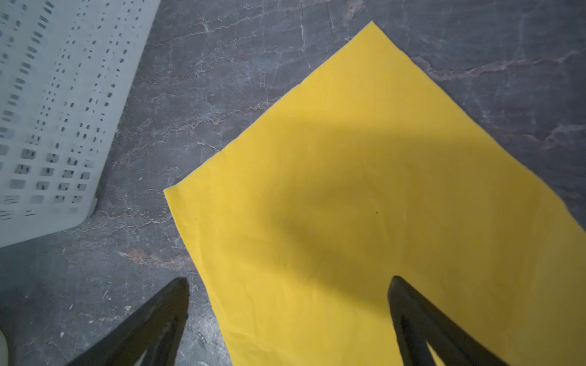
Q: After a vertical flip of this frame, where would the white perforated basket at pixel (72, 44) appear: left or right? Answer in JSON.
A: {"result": "left"}
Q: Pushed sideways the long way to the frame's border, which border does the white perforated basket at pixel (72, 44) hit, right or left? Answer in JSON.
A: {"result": "right"}
